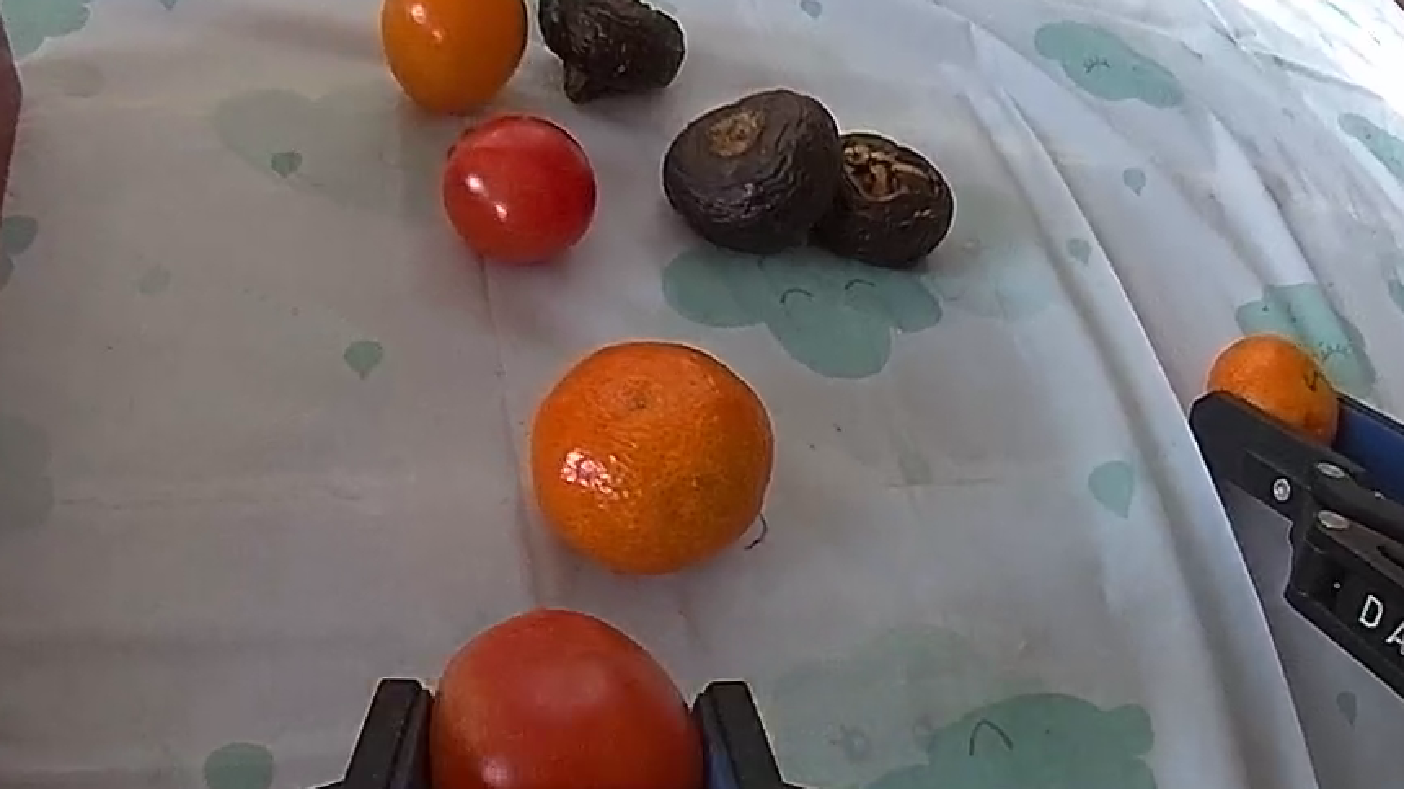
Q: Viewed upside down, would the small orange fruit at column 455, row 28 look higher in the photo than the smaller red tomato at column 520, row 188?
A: no
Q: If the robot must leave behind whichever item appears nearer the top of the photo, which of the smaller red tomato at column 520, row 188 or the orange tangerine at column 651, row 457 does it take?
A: the orange tangerine
